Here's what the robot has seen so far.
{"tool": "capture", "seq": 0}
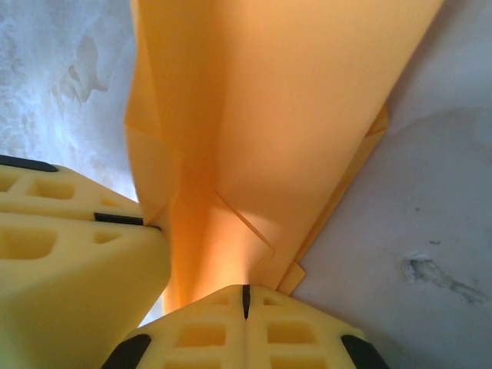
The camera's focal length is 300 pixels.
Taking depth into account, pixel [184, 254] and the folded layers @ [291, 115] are 6.1 cm apart.
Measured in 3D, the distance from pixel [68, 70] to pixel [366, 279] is 17.5 cm.
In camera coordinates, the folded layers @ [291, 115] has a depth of 6.7 cm.
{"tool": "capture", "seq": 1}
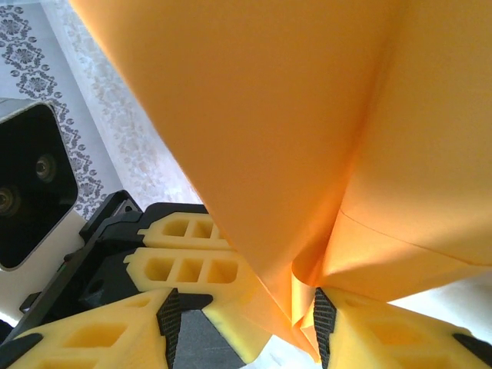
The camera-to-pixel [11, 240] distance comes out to 9.3 cm.
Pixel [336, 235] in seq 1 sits 9.2 cm from the camera.
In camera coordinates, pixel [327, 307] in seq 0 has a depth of 7.6 cm.
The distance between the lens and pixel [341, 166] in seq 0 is 6.4 cm.
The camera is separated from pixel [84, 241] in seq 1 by 14.4 cm.
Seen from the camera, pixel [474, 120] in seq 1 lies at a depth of 6.2 cm.
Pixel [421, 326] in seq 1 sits 6.6 cm from the camera.
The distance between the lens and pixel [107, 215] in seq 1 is 15.4 cm.
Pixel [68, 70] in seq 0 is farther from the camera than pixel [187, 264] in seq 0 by 5.7 cm.
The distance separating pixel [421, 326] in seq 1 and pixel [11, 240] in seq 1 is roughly 11.6 cm.
